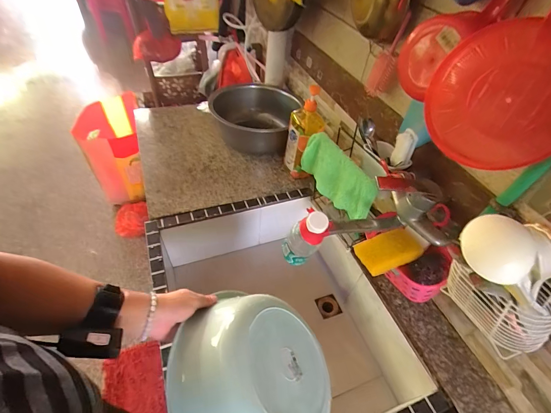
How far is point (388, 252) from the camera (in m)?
0.64
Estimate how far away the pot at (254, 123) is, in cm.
111.2
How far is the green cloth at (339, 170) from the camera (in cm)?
71.2
